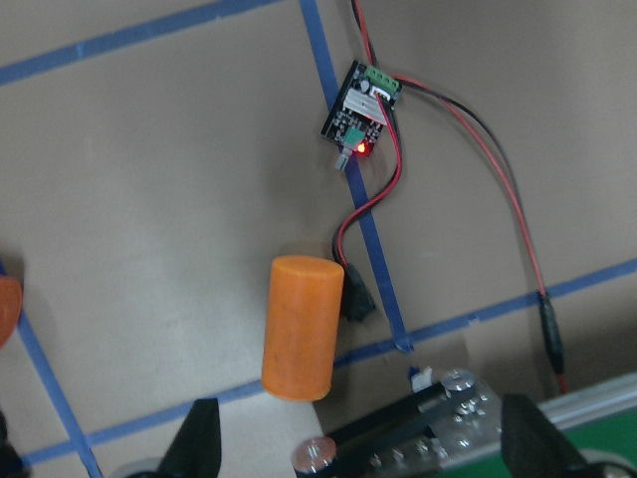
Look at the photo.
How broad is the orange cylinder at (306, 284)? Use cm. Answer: I'd say 4.3 cm.
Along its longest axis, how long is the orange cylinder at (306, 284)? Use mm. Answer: close to 87 mm
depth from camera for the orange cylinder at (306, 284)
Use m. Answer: It's 0.273 m away.
